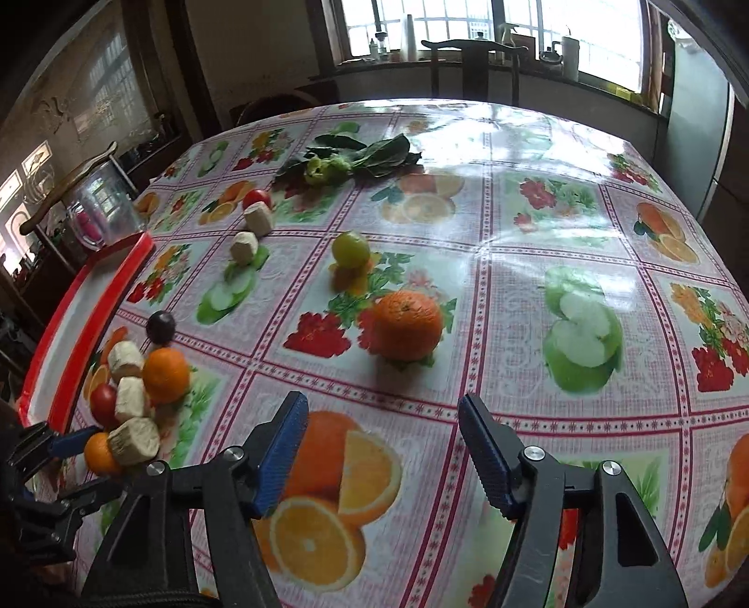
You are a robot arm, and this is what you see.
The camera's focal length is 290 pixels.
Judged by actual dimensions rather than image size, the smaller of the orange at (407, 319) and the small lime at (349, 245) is the small lime.
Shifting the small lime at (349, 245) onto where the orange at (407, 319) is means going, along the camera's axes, 33mm right, 49mm down and 51mm back.
